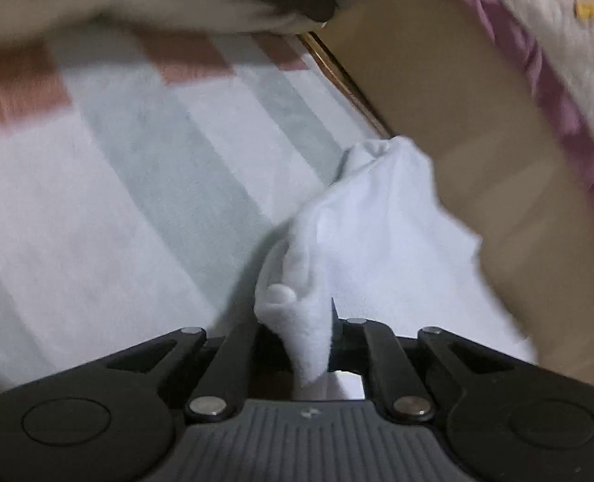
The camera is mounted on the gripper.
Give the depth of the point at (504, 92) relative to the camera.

Approximately 32.4 centimeters.

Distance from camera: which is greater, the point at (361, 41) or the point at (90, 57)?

The point at (361, 41).

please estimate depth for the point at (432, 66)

Approximately 35.4 centimeters.

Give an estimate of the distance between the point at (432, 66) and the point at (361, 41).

Approximately 9.6 centimeters.

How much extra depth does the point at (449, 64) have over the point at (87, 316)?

Approximately 24.3 centimeters.

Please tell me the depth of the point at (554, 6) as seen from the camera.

Approximately 23.4 centimeters.

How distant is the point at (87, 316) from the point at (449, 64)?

Approximately 41.9 centimeters.

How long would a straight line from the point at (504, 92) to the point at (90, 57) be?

Approximately 40.3 centimeters.

